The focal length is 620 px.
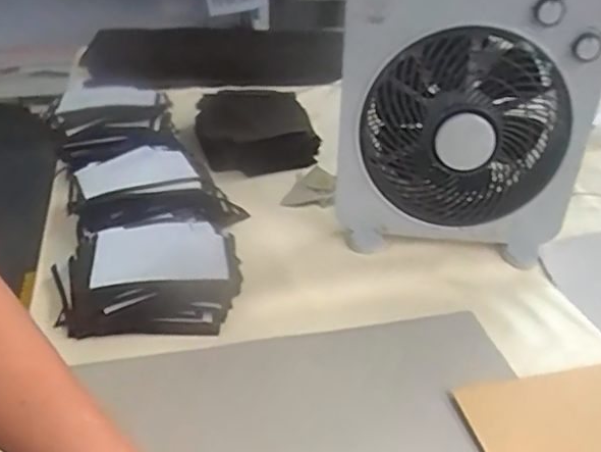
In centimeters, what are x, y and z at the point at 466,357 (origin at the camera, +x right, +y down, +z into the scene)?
(19.4, 15.4, 70.5)

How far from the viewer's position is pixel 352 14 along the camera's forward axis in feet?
2.519

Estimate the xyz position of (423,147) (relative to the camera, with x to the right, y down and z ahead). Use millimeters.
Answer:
(160, -102, 795)

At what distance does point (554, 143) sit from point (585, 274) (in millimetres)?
201

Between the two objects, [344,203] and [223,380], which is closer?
[223,380]

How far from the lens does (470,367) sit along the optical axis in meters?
0.688

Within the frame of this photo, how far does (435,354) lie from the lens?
0.716 m

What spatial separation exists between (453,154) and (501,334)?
0.234 m

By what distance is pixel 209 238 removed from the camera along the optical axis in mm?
798

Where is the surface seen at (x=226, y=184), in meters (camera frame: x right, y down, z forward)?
(-0.119, -0.067, 1.017)

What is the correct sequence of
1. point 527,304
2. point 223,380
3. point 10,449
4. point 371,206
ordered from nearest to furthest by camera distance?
point 10,449 → point 223,380 → point 527,304 → point 371,206

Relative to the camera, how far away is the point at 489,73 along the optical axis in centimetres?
72.7

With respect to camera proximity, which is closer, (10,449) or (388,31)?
(10,449)

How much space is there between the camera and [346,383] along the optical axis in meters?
0.696

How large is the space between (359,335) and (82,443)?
438mm

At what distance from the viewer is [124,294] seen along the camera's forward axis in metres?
0.702

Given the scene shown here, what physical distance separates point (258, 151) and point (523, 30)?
482 millimetres

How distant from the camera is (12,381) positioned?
13.86 inches

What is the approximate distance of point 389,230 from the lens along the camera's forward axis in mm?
877

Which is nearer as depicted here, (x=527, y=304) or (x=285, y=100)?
(x=527, y=304)

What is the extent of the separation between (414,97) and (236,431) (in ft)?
1.493

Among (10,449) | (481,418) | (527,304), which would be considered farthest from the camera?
(527,304)

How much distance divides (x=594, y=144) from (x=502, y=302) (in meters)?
0.539
